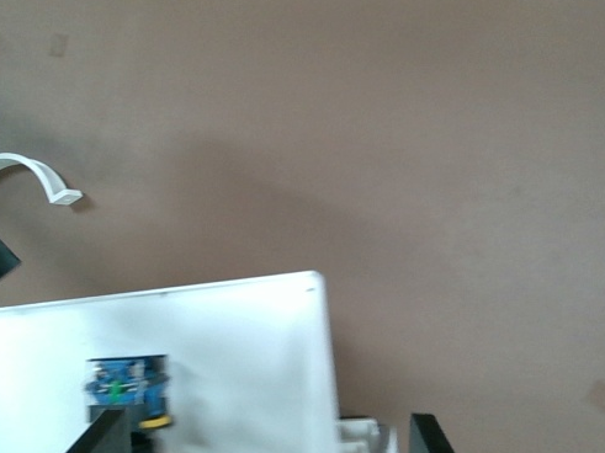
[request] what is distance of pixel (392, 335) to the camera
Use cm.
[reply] 45.7
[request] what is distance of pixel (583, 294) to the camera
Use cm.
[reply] 42.2
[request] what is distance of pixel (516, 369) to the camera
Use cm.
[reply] 42.7
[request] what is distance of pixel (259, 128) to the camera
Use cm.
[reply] 51.7
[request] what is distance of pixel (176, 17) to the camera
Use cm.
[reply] 56.0
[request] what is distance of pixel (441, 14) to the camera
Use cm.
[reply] 48.6
